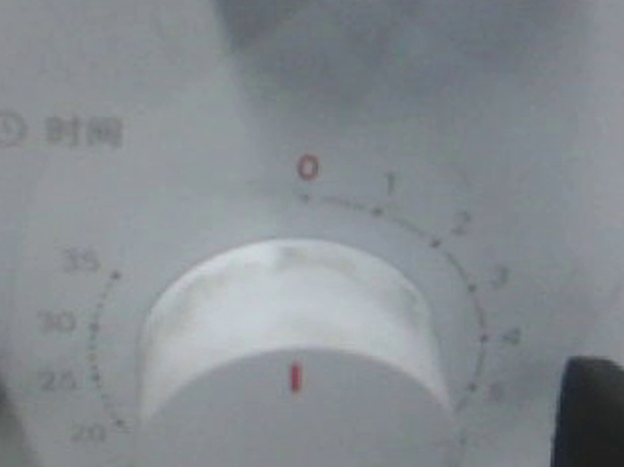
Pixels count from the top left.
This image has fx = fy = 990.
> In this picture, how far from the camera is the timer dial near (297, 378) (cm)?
Approximately 10.3 centimetres
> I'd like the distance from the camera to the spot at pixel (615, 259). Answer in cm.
Approximately 11.6 centimetres
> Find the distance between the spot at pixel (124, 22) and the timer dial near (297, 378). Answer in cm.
Approximately 4.0 centimetres
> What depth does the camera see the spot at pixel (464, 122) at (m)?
Approximately 0.103 metres
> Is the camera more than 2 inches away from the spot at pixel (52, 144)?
Yes
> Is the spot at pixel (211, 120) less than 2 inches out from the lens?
No
